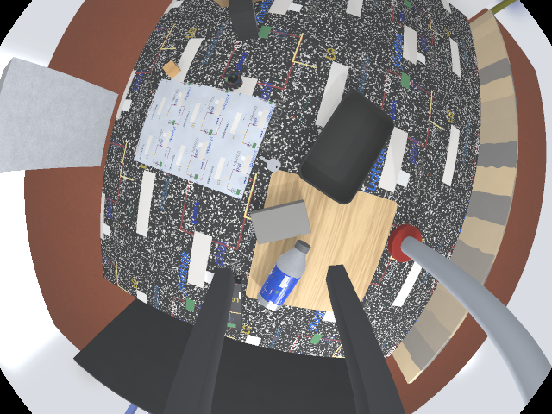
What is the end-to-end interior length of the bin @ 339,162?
0.20 m.
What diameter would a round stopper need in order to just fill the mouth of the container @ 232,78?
0.02 m.
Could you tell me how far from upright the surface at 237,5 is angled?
90°.
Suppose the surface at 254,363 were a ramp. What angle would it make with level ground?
90°.
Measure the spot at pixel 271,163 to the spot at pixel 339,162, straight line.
0.14 m.
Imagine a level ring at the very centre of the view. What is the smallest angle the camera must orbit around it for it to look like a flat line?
80°.
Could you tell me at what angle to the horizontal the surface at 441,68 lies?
0°.
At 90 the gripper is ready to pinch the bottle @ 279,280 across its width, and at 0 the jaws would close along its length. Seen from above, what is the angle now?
61°.
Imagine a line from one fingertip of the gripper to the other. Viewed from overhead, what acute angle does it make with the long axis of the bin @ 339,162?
56°.
